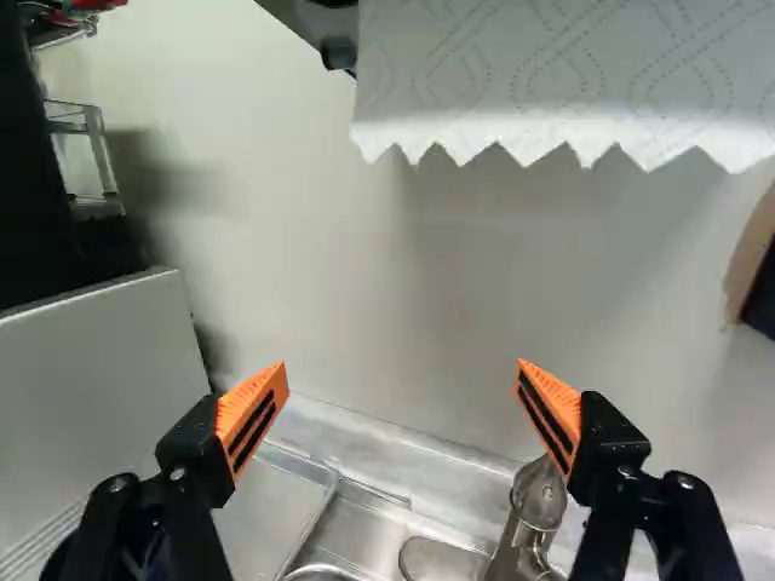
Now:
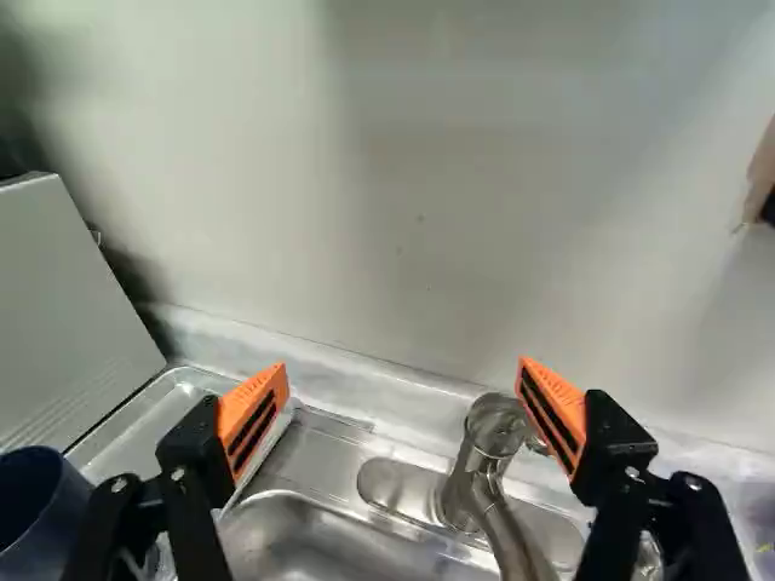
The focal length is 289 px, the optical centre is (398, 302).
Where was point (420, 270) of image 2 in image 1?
[463, 354]
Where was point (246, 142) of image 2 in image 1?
[333, 254]
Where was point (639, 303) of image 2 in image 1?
[655, 389]
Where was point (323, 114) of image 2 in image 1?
[395, 240]
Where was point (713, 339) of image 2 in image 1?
[726, 423]
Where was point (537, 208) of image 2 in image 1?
[558, 311]
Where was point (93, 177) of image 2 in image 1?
[200, 269]
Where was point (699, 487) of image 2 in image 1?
on the gripper
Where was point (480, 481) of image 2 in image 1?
[526, 556]
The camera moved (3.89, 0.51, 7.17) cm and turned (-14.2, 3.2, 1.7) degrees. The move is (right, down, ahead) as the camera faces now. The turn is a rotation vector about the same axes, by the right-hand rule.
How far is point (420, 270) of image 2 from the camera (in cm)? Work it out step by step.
Same point in image 1: (463, 354)
Lens distortion: small
With the camera's turn undone = (463, 354) rotated by (14.2, -3.2, -1.7) degrees = (446, 280)
Shift in x = 446 - 420 = 26 px
Pixels from centre = 446 - 398 = 48 px
Depth = (focal length * move right - pixels from centre * move ahead) / shift = (289 * 3.89 - 48 * 7.17) / 26 = (1124.21 - 344.16) / 26 = 780.05 / 26 = 30.0 cm
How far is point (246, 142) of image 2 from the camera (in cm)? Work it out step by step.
Same point in image 1: (333, 254)
Lens distortion: small
With the camera's turn undone = (333, 254) rotated by (14.2, -3.2, -1.7) degrees = (307, 177)
Shift in x = 307 - 246 = 61 px
Pixels from centre = 307 - 398 = -91 px
Depth = (focal length * move right - pixels from centre * move ahead) / shift = (289 * 3.89 - (-91) * 7.17) / 61 = (1124.21 - (-652.47)) / 61 = 1776.68 / 61 = 29.1 cm
